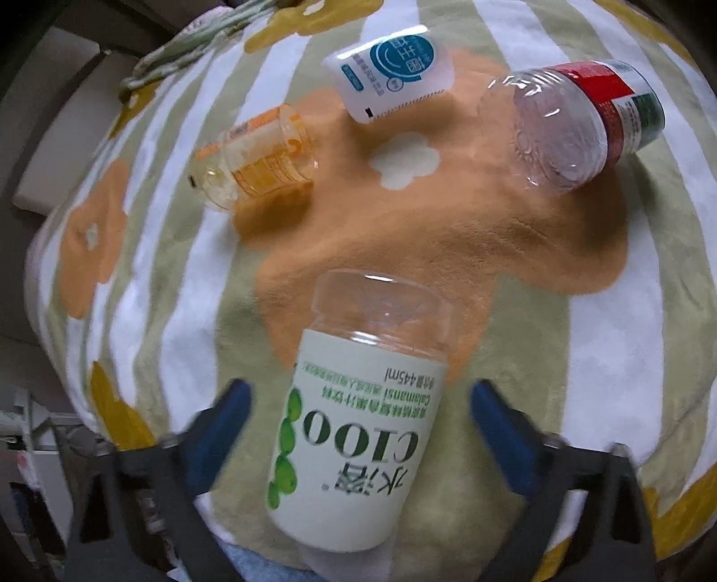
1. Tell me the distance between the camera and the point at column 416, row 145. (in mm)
About 137 millimetres
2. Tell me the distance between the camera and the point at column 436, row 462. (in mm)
About 107 millimetres
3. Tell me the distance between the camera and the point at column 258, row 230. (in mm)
About 169 millimetres
